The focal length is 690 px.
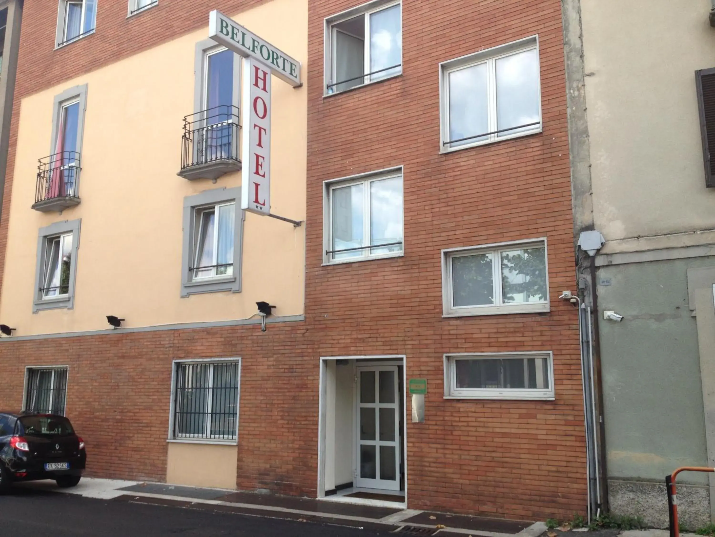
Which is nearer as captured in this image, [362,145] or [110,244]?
[362,145]

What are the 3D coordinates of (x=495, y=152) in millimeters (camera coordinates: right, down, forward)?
(2079, -1745, 10312)

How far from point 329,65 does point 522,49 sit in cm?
375

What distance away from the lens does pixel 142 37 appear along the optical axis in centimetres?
1566

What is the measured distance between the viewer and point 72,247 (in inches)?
627

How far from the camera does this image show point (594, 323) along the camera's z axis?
29.6ft

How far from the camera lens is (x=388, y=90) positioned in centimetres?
1162

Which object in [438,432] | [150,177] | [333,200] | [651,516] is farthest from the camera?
[150,177]

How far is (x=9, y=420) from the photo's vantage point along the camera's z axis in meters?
12.5

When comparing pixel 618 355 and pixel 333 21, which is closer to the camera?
pixel 618 355

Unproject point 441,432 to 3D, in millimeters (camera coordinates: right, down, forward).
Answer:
(1237, 2423, 10117)

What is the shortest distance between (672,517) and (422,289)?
5.05 m

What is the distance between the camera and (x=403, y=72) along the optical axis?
1149 cm

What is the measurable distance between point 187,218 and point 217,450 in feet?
15.2

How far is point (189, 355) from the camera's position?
13.3m

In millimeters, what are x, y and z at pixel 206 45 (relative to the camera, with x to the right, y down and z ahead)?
(-3130, -4625, 14227)

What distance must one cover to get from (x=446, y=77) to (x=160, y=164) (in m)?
6.59

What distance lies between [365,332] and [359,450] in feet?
7.59

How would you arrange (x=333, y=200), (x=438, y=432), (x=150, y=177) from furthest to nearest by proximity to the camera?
1. (x=150, y=177)
2. (x=333, y=200)
3. (x=438, y=432)

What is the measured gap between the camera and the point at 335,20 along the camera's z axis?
12.7m

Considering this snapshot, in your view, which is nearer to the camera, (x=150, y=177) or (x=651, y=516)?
(x=651, y=516)

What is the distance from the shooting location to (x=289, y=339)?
39.3ft

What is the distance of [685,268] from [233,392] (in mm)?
7988
